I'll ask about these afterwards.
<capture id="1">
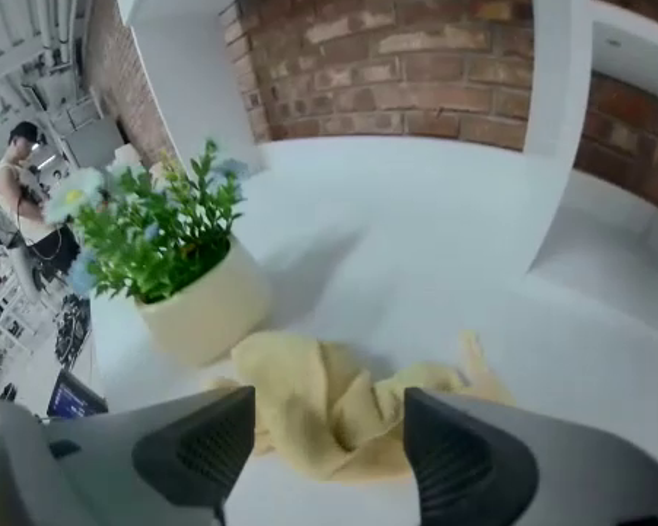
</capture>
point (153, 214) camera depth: 15.0 centimetres
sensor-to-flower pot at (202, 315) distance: 16.6 centimetres
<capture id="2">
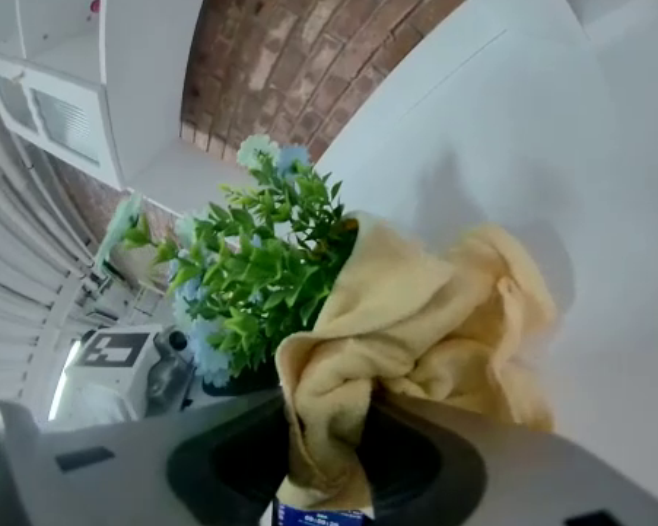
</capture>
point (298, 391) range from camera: 8.2 centimetres
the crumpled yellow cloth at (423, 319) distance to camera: 9.6 centimetres
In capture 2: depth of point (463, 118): 23.5 centimetres
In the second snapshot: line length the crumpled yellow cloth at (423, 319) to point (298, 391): 6.4 centimetres
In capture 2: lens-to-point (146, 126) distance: 39.8 centimetres
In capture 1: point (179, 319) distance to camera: 15.6 centimetres
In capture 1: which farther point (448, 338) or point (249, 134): Point (249, 134)
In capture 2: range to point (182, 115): 57.9 centimetres
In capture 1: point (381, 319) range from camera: 20.1 centimetres
